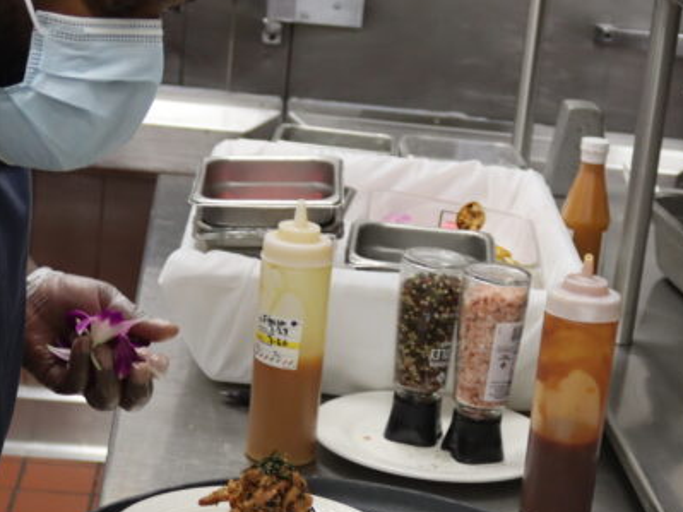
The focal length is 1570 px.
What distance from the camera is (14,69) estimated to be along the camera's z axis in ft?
4.59

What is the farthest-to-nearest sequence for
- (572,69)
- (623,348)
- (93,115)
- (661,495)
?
(572,69) → (623,348) → (661,495) → (93,115)

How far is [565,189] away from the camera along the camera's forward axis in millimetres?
3455

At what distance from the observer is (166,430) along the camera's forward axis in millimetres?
2261

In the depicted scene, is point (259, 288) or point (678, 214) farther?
point (678, 214)

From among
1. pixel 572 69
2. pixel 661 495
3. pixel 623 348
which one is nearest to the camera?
pixel 661 495

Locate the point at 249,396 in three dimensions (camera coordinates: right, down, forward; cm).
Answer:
(-14, 21, 241)

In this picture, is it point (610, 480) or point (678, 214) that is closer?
point (610, 480)

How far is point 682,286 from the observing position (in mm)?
2854

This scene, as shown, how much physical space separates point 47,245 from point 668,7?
2.69 m

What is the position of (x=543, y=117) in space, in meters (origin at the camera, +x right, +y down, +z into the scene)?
(0.62, -0.42, 4.86)

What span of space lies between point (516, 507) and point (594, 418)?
0.63 feet

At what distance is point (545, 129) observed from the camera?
16.0 feet

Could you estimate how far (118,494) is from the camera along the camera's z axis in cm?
204

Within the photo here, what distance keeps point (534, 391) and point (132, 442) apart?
0.57m

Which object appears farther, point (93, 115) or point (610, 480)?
point (610, 480)

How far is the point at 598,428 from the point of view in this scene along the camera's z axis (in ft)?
6.53

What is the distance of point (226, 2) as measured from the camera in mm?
4752

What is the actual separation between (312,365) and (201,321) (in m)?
0.29

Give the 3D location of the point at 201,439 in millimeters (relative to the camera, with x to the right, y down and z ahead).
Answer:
(-199, 261, 2240)

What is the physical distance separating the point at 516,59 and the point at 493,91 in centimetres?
12

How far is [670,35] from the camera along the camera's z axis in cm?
241

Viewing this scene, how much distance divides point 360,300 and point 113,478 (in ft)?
1.49
